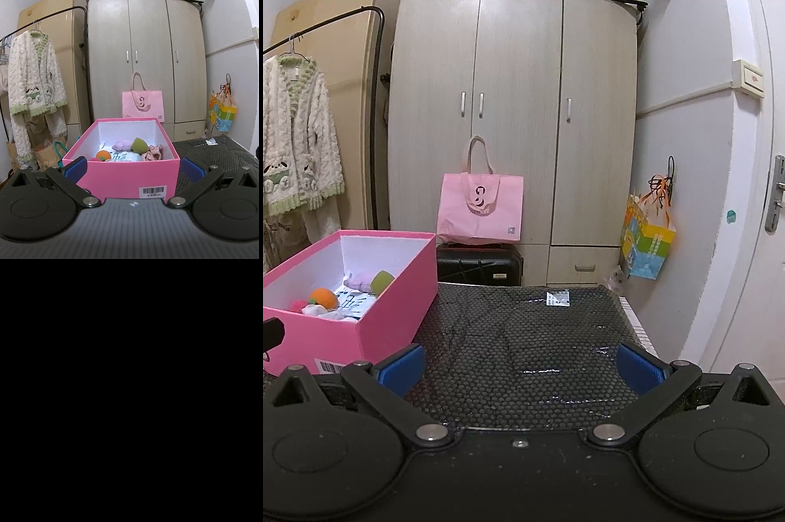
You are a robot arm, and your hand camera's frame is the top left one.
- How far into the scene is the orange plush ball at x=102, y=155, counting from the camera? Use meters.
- About 0.384 meters from the camera.
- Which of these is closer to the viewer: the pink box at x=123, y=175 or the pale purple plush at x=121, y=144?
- The pink box, by the look of it.
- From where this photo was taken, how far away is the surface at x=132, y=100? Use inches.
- 44.5 inches.
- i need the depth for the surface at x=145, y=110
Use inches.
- The depth is 43.9 inches.
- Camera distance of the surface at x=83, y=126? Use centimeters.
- It's 142.2 centimeters away.
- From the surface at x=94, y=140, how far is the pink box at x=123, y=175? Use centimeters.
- Looks like 24.4 centimeters.
